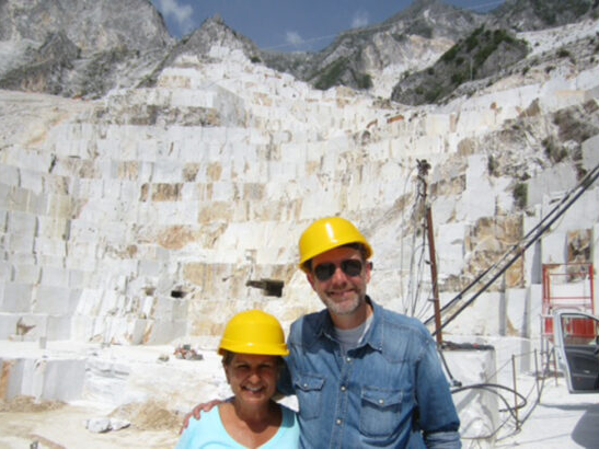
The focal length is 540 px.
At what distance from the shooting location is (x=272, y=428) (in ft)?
8.68

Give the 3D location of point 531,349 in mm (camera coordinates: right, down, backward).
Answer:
(4930, 2662, -11287)

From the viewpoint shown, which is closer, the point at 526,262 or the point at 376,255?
the point at 526,262

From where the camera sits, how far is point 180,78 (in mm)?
42630

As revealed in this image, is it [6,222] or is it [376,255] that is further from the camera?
[6,222]

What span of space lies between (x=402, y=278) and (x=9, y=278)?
14958 mm

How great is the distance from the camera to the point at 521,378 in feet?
33.4

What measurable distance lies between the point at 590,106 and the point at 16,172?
78.4ft

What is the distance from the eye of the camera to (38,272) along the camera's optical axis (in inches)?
852

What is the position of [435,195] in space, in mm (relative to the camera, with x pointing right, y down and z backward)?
(4722, -1009, -18534)

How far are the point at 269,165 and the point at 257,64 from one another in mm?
31483

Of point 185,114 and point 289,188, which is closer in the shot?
point 289,188

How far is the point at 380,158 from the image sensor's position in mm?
24535

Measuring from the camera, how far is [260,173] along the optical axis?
90.1 feet

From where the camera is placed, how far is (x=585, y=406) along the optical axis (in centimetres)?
774

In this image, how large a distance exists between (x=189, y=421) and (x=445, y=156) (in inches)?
797

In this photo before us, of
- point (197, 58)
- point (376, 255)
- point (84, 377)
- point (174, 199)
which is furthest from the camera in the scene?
point (197, 58)

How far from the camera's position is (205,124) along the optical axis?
36.5 m

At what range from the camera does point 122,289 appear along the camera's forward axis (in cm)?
2143

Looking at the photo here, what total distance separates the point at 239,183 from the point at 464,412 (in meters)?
22.6

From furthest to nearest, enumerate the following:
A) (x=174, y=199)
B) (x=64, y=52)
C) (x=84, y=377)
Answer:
(x=64, y=52), (x=174, y=199), (x=84, y=377)

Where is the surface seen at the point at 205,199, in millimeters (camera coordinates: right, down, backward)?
(-4725, -1238, -26972)

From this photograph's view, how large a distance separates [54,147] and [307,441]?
3343cm
